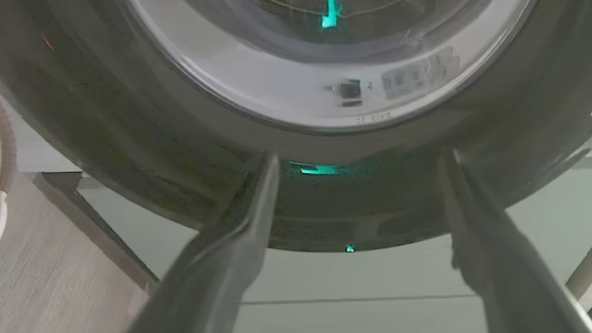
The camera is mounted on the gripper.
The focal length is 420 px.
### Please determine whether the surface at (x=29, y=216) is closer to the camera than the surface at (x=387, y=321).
Yep.

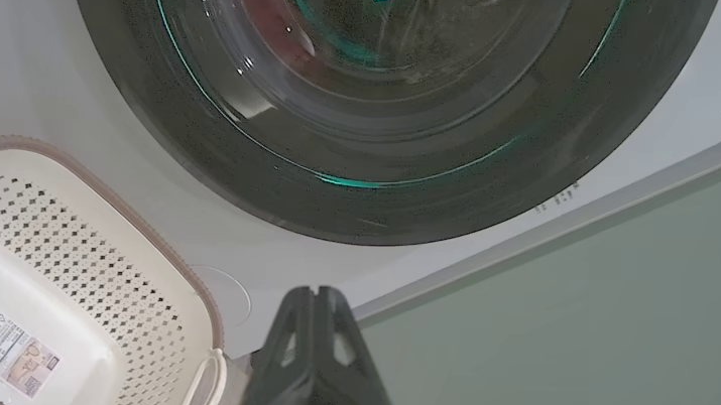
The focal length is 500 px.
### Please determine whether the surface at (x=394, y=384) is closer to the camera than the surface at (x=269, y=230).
Nope.

